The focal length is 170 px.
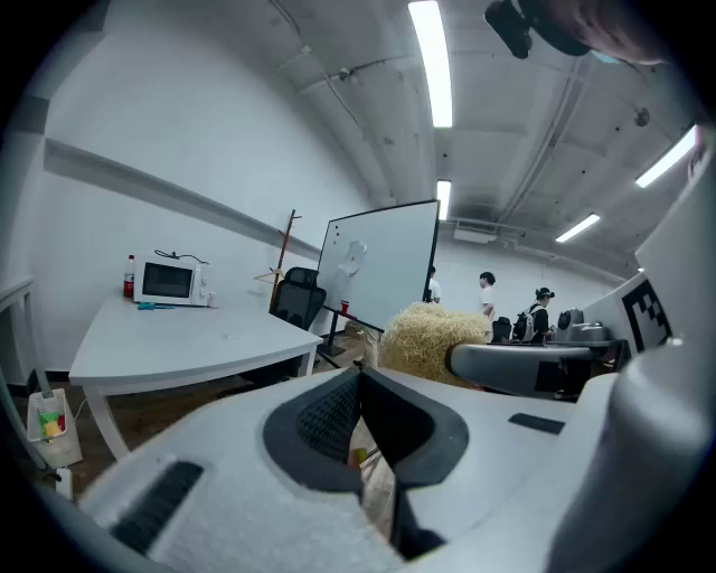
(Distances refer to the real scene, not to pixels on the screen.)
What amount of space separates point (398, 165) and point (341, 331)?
3292mm

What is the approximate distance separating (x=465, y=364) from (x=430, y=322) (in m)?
0.04

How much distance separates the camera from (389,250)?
112.5 cm

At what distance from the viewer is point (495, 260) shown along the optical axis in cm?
341.3

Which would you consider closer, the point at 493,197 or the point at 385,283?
the point at 385,283

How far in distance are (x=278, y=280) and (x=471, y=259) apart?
4.23 meters

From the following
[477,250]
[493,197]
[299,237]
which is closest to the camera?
[299,237]

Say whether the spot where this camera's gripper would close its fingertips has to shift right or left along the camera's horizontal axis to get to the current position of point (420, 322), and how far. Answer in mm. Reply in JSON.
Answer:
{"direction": "right", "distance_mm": 43}

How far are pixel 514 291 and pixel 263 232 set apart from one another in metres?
4.84

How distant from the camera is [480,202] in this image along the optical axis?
111.03 inches

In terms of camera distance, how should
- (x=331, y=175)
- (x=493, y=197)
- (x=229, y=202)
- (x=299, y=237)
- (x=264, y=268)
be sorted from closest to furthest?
(x=229, y=202)
(x=264, y=268)
(x=299, y=237)
(x=331, y=175)
(x=493, y=197)

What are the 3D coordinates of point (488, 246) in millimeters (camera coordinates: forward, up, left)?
(3532, 952, -3212)

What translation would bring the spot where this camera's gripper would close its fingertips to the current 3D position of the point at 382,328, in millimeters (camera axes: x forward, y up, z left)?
(953, -227, -143)

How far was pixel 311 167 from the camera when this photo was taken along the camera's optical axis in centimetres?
174.5

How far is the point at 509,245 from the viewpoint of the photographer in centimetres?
324.1

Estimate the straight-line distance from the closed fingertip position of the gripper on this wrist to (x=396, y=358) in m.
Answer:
0.03

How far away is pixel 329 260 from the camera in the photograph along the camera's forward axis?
1599mm

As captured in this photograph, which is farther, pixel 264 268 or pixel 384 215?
pixel 264 268

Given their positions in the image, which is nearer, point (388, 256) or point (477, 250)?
point (388, 256)

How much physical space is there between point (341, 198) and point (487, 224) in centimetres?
301.9

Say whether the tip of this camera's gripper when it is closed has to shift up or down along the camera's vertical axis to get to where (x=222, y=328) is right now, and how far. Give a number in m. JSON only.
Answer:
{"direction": "down", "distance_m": 0.147}

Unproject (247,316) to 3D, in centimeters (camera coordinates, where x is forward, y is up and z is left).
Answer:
(92.9, -19.3, 68.6)

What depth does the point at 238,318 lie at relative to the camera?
2.758 feet

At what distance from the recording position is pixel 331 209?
88.34 inches

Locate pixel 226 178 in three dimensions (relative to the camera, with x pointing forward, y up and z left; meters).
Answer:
(0.995, 0.842, 1.040)

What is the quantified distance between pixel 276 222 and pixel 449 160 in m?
2.71

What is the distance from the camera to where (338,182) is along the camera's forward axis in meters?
2.25
